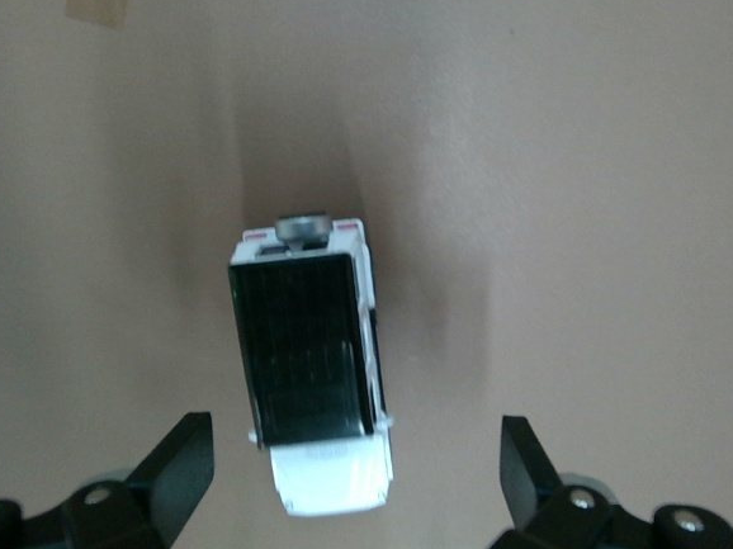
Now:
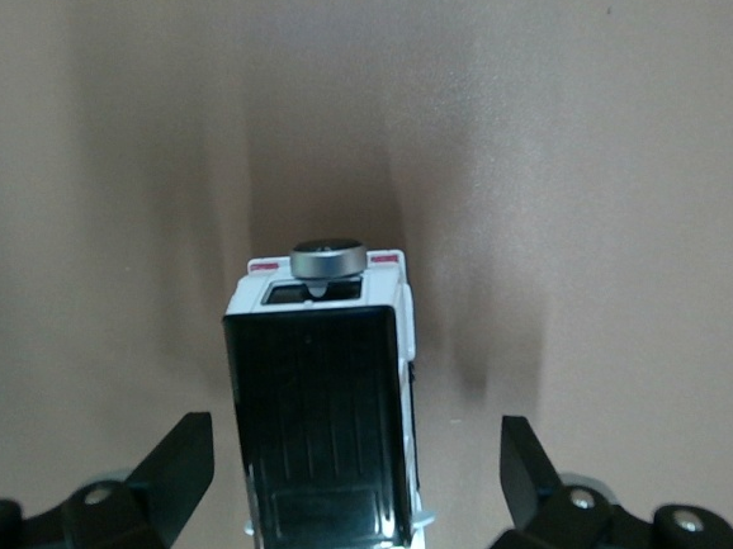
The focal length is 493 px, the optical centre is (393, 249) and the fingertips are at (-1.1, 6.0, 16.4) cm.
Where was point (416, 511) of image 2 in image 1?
[380, 416]
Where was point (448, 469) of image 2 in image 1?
[410, 399]
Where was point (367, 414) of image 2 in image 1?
[335, 334]
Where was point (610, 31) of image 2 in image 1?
[514, 48]
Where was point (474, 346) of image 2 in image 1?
[427, 300]
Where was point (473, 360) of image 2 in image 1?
[426, 311]
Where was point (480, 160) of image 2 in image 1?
[420, 149]
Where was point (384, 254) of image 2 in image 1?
[347, 223]
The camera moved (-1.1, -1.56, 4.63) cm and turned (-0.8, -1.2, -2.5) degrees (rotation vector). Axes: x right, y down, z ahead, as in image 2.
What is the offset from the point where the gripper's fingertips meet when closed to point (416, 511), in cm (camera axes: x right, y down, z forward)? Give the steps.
In image 1: (380, 416)
Lens distortion: small
Without the rotation = (380, 416) rotated by (0.8, 1.2, 2.5) degrees = (383, 408)
Parallax in y = 408 - 511 = -103 px
Pixels from centre = 408 - 249 = 159 px
Depth = (focal length * move down - pixels from centre * move ahead) / parallax = (493 * (-1.56) - 159 * 4.63) / (-103) = (-769.08 - 736.17) / (-103) = -1505.25 / (-103) = 14.6 cm
Right of the camera = (x - centre x) * depth / focal length = (416 - 393) * 14.6 / 493 = 0.7 cm
Down from the camera = (y - centre y) * depth / focal length = (511 - 249) * 14.6 / 493 = 7.8 cm
Offset = (right, down, depth) - fingertips = (0.7, 7.8, 14.6) - (-1.1, 6.0, 16.4) = (1.8, 1.8, -1.8) cm
Between the fingers? maybe
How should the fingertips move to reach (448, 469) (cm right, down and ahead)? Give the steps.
In image 1: (410, 399)
Lens distortion: small
Without the rotation = (410, 399) rotated by (0.8, 1.2, 2.5) degrees = (414, 392)
Parallax in y = 392 - 469 = -77 px
Pixels from centre = 392 - 249 = 143 px
Depth = (focal length * move down - pixels from centre * move ahead) / parallax = (493 * (-1.56) - 143 * 4.63) / (-77) = (-769.08 - 662.09) / (-77) = -1431.17 / (-77) = 18.6 cm
Right of the camera = (x - centre x) * depth / focal length = (448 - 393) * 18.6 / 493 = 2.1 cm
Down from the camera = (y - centre y) * depth / focal length = (469 - 249) * 18.6 / 493 = 8.3 cm
Offset = (right, down, depth) - fingertips = (2.1, 8.3, 18.6) - (-1.1, 6.0, 16.4) = (3.2, 2.3, 2.2) cm
Between the fingers? no
